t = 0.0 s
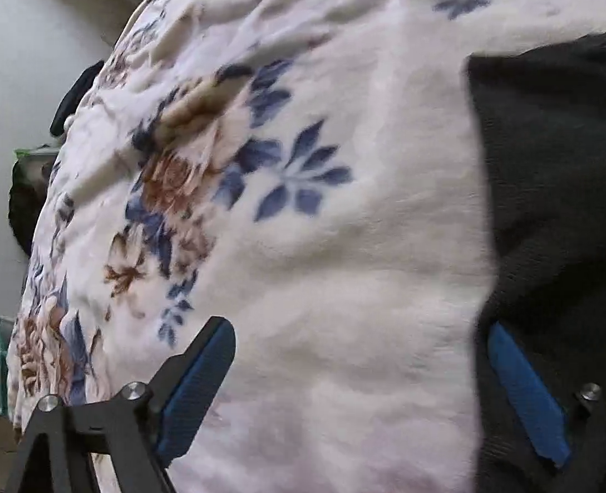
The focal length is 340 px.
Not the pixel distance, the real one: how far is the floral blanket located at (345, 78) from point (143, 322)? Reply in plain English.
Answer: Measured in 3D, the distance from the floral blanket located at (345, 78) to point (143, 322) is 6.8 inches.
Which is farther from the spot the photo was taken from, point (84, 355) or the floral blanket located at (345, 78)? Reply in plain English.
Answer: In this photo, of point (84, 355) and the floral blanket located at (345, 78), the more distant one is point (84, 355).
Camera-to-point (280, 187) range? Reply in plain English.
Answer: The depth at point (280, 187) is 6.0 inches.
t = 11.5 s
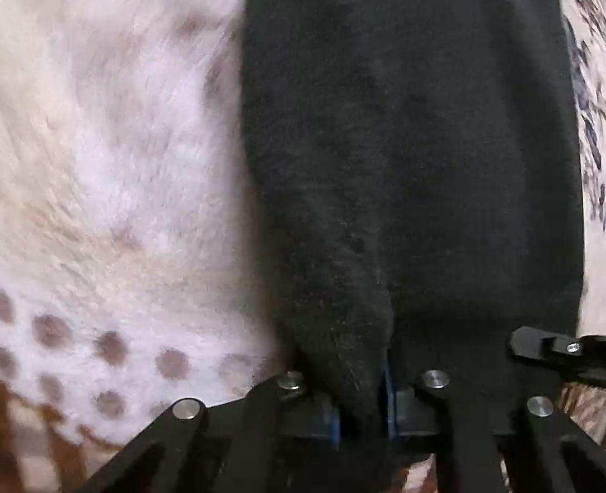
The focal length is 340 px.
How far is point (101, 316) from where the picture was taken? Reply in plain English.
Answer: From where the picture was taken, point (101, 316) is about 3.8 inches away.
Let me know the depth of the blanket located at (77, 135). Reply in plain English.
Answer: From where the picture was taken, the blanket located at (77, 135) is about 3.4 inches away.
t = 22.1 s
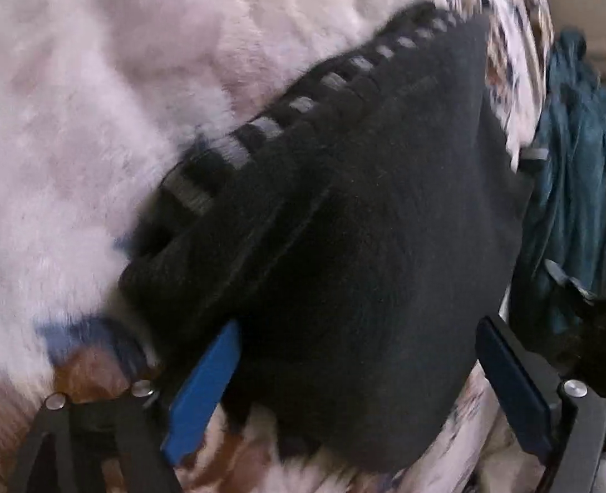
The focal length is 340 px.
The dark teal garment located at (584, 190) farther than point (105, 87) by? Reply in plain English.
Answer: The dark teal garment located at (584, 190) is more remote from the camera than point (105, 87) by 13.3 inches.
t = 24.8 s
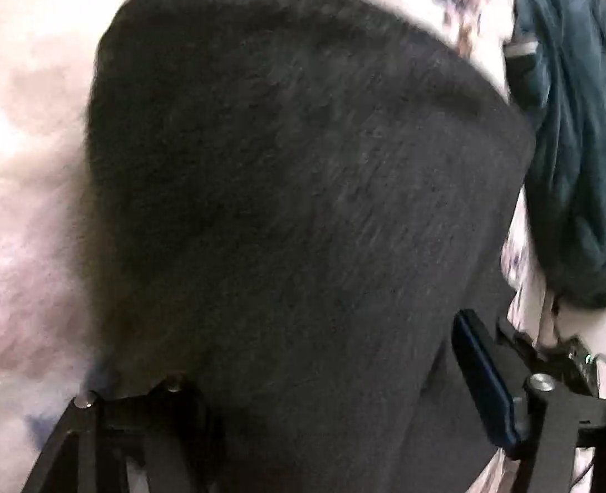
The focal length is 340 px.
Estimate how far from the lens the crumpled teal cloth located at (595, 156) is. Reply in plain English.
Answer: The distance between the lens and the crumpled teal cloth located at (595, 156) is 12.1 inches.
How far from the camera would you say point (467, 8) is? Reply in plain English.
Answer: Point (467, 8) is at a depth of 8.5 inches.
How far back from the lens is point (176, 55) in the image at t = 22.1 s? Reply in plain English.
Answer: Point (176, 55) in the image at t = 22.1 s appears at a camera distance of 3.7 inches.
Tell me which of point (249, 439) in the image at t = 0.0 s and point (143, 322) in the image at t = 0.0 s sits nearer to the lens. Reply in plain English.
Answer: Comparing point (249, 439) in the image at t = 0.0 s with point (143, 322) in the image at t = 0.0 s, the nearer to the camera is point (249, 439) in the image at t = 0.0 s.
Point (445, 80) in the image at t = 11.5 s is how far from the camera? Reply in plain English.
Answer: Point (445, 80) in the image at t = 11.5 s lies at roughly 5.4 inches from the camera.
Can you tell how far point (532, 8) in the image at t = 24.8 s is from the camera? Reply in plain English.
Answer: The camera's distance to point (532, 8) in the image at t = 24.8 s comes out to 12.2 inches.
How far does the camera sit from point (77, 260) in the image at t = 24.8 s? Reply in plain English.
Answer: Relative to the camera, point (77, 260) in the image at t = 24.8 s sits at a depth of 2.8 inches.
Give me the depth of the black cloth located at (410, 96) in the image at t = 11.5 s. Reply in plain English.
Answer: Relative to the camera, the black cloth located at (410, 96) in the image at t = 11.5 s sits at a depth of 5.2 inches.
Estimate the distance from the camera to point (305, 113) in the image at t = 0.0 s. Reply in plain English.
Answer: The camera's distance to point (305, 113) in the image at t = 0.0 s comes out to 6.2 inches.
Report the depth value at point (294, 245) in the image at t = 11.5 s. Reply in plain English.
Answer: The camera is separated from point (294, 245) in the image at t = 11.5 s by 4.5 inches.
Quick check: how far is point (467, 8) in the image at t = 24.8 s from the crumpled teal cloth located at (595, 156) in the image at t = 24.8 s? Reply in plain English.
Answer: The Euclidean distance from point (467, 8) in the image at t = 24.8 s to the crumpled teal cloth located at (595, 156) in the image at t = 24.8 s measures 10.8 inches.
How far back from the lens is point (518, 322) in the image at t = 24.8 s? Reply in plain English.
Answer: The distance between the lens and point (518, 322) in the image at t = 24.8 s is 15.9 inches.
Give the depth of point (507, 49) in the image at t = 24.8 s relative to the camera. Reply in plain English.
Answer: Point (507, 49) in the image at t = 24.8 s appears at a camera distance of 11.1 inches.
